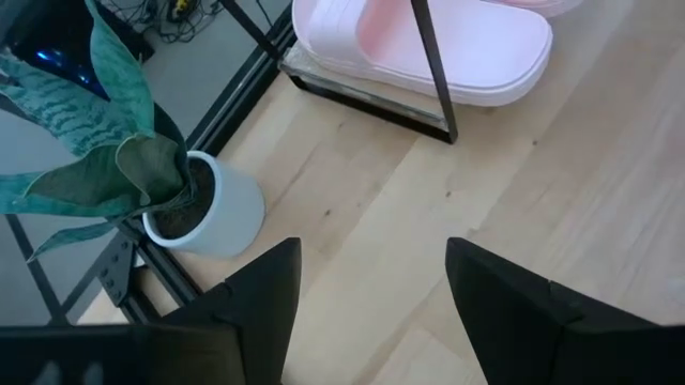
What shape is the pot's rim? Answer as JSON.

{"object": "pot rim", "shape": "round"}

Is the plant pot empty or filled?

The pot is filled with dark soil and has a leafy plant growing in it.

Is the pink slide seen at (450, 37) positioned less than 0.44 metres from the arm's fingertips? Write 1 for yes and 0 for no.

1

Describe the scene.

A pale wooden surface fills most of the view, with a green leafy plant in a white pot on the left and pale pink footwear by a black-framed object at the top. Some tangled cables are visible in the top left, beyond the edge of the wood. Two black gripper fingers reach in from the bottom.

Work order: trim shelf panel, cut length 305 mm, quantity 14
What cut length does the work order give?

The work order gives a cut length of 305 mm.

